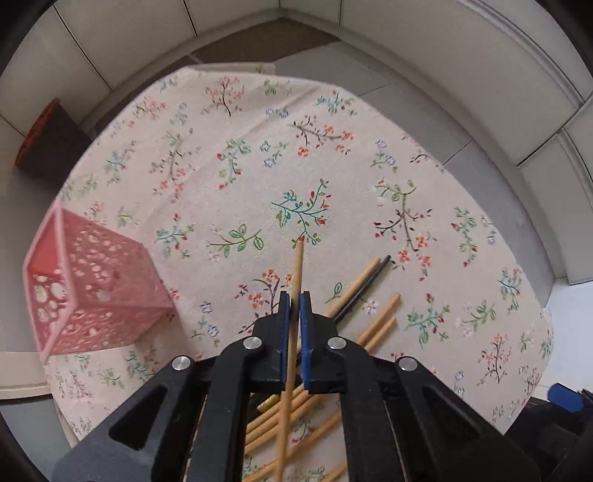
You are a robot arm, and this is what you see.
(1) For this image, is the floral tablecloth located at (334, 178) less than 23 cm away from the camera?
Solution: yes
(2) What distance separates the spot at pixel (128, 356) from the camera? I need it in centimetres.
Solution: 15
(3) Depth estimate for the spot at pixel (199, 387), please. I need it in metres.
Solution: 0.06
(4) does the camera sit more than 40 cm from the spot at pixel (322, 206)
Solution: no
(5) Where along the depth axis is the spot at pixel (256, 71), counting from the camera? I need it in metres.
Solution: 0.21
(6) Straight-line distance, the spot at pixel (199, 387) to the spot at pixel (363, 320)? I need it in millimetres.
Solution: 123
